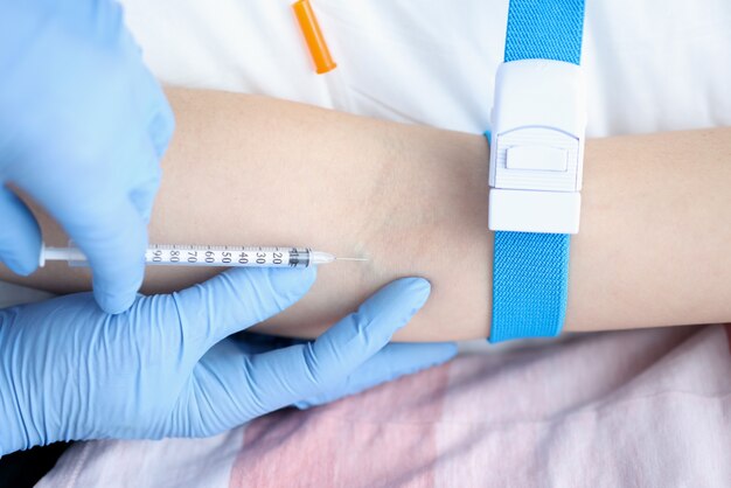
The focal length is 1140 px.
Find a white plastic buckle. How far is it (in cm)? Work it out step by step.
Location: (537, 147)
Edge pixels: (533, 231), (541, 60)
Size in pixels = √((541 − 533)² + (231 − 60)²) = 171 px
Actual size ≈ 5.5 cm
Distance from the camera = focal length × actual size ÷ size in pixels = 1140 × 5.5 ÷ 171 = 36.7 cm
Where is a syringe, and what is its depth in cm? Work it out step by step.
Location: (209, 256)
Edge pixels: (41, 253), (363, 258)
Size in pixels = √((363 − 41)² + (258 − 253)²) = 322 px
Actual size ≈ 10.9 cm
Distance from the camera = focal length × actual size ÷ size in pixels = 1140 × 10.9 ÷ 322 = 38.6 cm
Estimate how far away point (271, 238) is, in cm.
39.4
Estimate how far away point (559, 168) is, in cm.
36.7
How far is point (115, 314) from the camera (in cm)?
38.9
